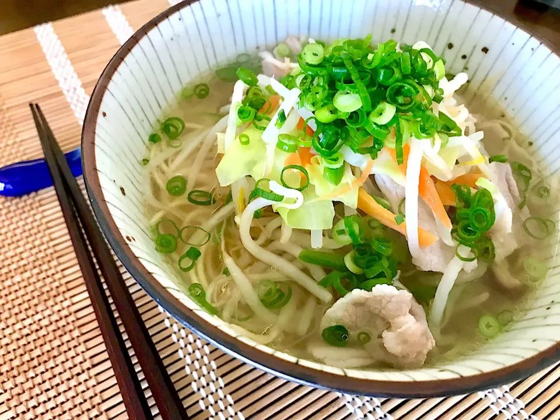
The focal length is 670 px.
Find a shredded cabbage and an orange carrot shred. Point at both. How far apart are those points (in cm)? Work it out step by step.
Shredded cabbage: pixel (242, 158), depth ≈ 26.8 cm
Orange carrot shred: pixel (389, 217), depth ≈ 25.4 cm
Difference in the image plane ≈ 6.1 cm
Depth difference = 26.8 - 25.4 = 1.4 cm
Distance = √(difference in the image plane² + depth difference²) = √(6.1² + 1.4²) = 6.3 cm
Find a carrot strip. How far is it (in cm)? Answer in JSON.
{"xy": [425, 188], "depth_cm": 25.2}
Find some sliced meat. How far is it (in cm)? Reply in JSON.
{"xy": [383, 324], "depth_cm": 24.7}
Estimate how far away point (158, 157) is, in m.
0.29
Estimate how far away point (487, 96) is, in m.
0.31
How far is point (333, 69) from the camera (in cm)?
24.4
